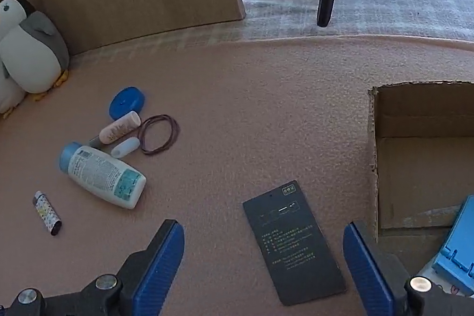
Q: To drag the patterned lighter toward the centre of the photo, which way should it be pulled, right or left?
(A) left
(B) right
A: B
Q: If the dark card at <293, 243> were shoved sideways into the blue lid, which side of the dark card at <293, 243> would take the hit, right or left, as the camera sees it?
(A) right
(B) left
A: B
Q: On the horizontal interval spanning the centers of the small bottle at <119, 127> and the patterned lighter, which end, left or right, is the small bottle at <119, 127> at?
(A) right
(B) left
A: A
Q: From which side of the photo should a sideways-moving cover start so that the blue lid stays visible longer than the dark card at <293, 243>, left or right?
(A) right
(B) left
A: A
